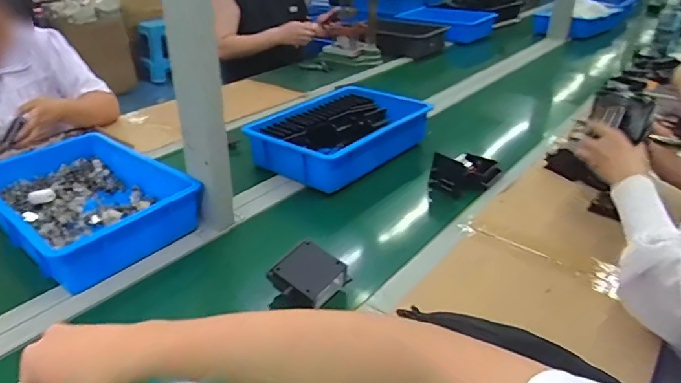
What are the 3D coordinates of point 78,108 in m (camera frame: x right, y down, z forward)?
(-0.700, -0.222, 1.223)

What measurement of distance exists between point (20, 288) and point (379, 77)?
1596 mm

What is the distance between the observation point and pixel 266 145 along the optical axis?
1.068 meters

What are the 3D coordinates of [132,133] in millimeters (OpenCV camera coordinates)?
(-644, -179, 1432)

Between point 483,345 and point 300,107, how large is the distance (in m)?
0.917

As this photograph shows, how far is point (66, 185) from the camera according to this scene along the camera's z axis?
39.08 inches

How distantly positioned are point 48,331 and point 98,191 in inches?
25.44

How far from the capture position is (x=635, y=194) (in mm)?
739

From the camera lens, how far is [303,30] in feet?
6.772

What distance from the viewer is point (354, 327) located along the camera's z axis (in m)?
0.401

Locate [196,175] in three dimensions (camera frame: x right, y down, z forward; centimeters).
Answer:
(-26.3, -3.0, 85.8)

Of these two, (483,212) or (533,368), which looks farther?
(483,212)

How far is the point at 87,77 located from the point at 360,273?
976mm

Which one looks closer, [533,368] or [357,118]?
[533,368]

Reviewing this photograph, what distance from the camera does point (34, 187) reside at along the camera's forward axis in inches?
37.78

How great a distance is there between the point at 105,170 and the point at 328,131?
1.730 feet

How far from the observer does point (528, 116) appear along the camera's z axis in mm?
1773

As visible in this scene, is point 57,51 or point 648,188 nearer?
point 648,188

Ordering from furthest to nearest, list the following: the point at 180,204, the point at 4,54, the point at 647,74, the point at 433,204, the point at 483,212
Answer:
the point at 647,74
the point at 4,54
the point at 433,204
the point at 483,212
the point at 180,204

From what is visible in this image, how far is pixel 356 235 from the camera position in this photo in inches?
54.42

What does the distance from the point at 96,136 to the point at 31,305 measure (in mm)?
480

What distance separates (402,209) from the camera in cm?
135.1

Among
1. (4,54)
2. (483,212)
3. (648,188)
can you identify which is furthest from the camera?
(4,54)
